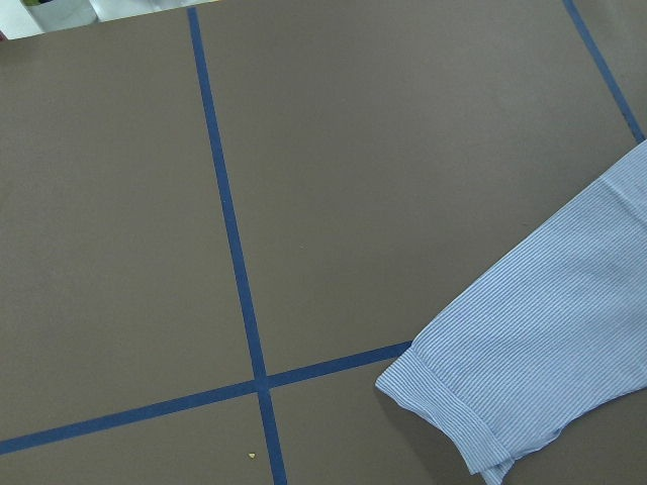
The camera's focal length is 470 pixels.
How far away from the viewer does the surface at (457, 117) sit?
46 cm
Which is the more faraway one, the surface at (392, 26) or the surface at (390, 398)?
The surface at (392, 26)
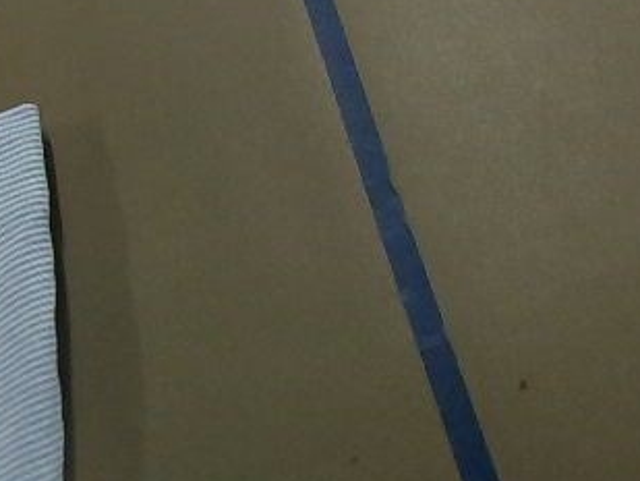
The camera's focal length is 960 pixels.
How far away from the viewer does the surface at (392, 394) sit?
29 cm
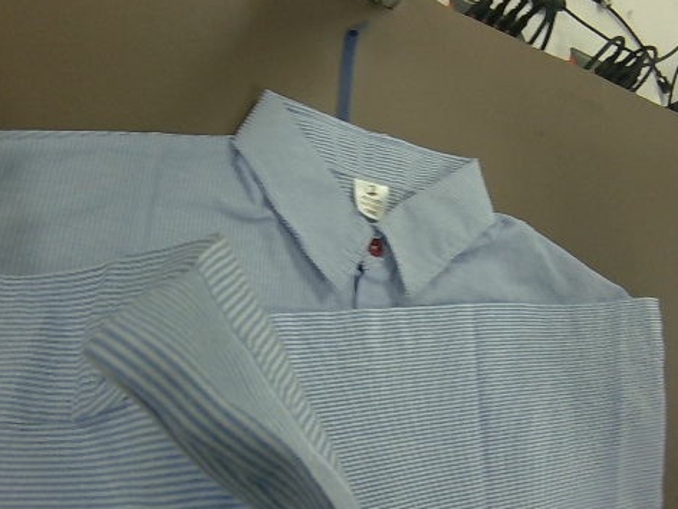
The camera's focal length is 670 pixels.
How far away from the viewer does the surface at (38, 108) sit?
33 cm
